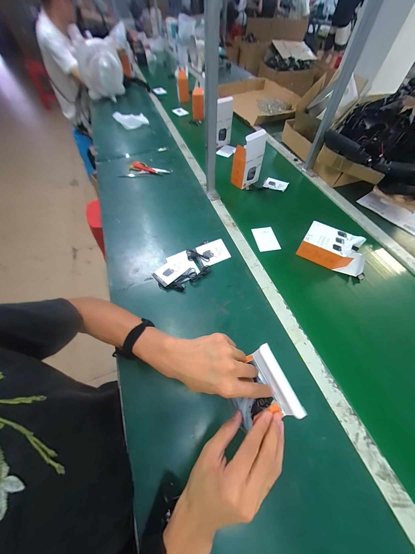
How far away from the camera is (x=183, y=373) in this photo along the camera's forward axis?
0.903 feet

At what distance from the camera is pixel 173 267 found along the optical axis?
0.55m

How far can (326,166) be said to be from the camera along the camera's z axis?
700 mm

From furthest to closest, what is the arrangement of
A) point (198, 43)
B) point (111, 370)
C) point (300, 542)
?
point (198, 43) → point (111, 370) → point (300, 542)

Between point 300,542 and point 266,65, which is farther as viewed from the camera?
point 266,65

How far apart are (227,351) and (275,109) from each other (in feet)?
4.46

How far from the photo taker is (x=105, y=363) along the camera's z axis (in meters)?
0.90

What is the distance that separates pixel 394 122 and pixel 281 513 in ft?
3.47

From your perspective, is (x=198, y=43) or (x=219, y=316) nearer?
(x=219, y=316)

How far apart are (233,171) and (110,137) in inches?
30.43

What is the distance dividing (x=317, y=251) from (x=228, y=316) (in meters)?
0.32

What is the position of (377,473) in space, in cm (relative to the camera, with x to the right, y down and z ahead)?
(29.6, 34.2, 33.6)

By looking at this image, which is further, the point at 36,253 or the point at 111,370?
the point at 36,253

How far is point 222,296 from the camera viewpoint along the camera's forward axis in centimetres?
51.7

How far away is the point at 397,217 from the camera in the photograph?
0.66 meters

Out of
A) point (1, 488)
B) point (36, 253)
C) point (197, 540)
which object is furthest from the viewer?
point (36, 253)

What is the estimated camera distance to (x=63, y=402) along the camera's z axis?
252 mm

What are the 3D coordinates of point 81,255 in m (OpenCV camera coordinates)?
(-0.966, -0.168, 1.481)

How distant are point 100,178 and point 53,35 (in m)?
1.04

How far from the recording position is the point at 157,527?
263 mm

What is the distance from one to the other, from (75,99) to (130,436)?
1.94 m

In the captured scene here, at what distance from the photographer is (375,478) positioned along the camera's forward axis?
0.34 meters

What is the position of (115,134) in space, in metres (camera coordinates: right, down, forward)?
(-0.484, -0.744, 1.009)
